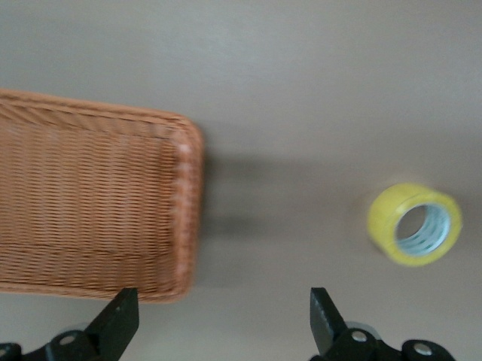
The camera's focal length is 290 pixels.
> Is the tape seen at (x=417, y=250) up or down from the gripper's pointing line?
For pointing at the tape seen at (x=417, y=250), the required vertical shift in the gripper frame is down.
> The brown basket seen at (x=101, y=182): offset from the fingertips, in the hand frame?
17.8 centimeters to the left, 4.5 centimeters up and 22.5 centimeters forward from the fingertips.
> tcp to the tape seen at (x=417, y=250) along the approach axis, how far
Around 25.1 centimeters forward.
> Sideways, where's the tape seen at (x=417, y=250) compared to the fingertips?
Maybe 26.2 centimeters to the right.
